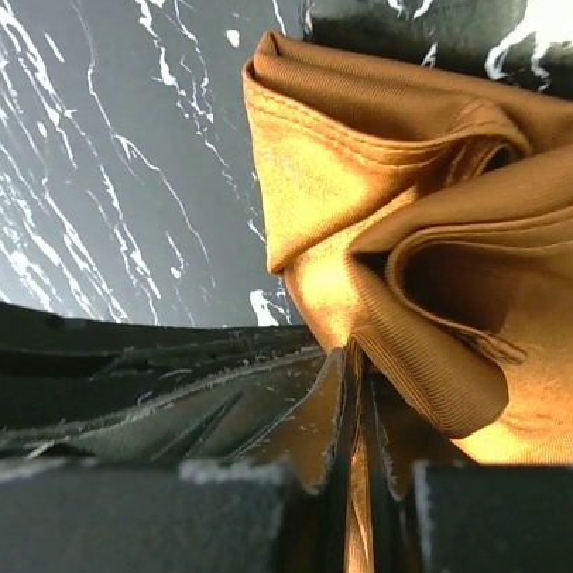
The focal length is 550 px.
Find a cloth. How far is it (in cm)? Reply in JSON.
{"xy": [446, 210], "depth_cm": 9.3}
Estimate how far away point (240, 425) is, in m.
0.163
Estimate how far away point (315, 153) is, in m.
0.107
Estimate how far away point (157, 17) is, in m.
0.154
